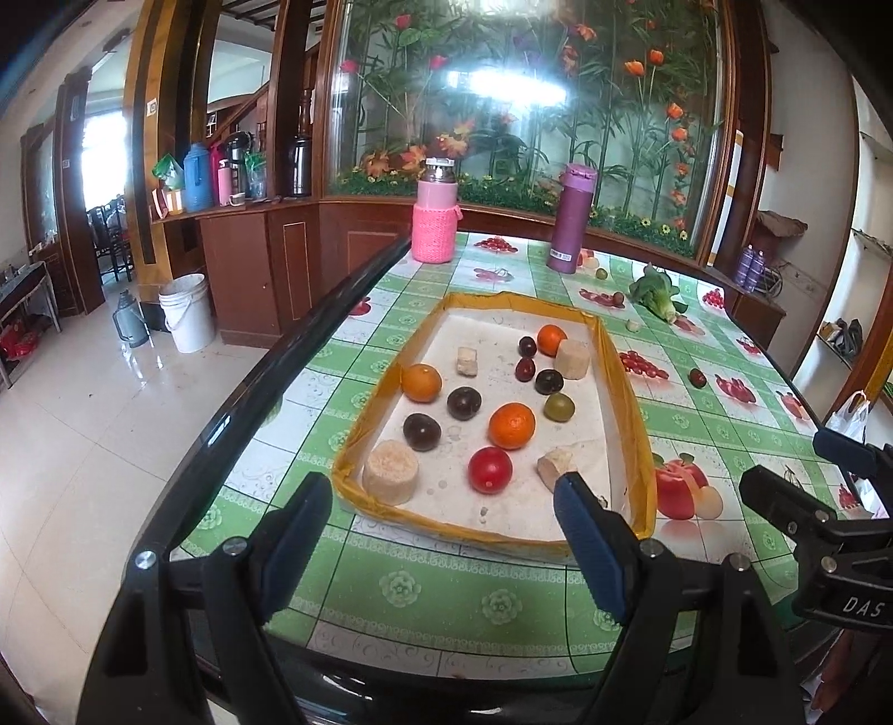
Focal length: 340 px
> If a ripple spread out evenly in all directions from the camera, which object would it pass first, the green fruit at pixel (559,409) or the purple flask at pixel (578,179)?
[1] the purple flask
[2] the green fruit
2
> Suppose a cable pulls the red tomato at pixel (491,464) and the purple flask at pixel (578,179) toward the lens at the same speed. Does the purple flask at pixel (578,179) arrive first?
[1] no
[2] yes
1
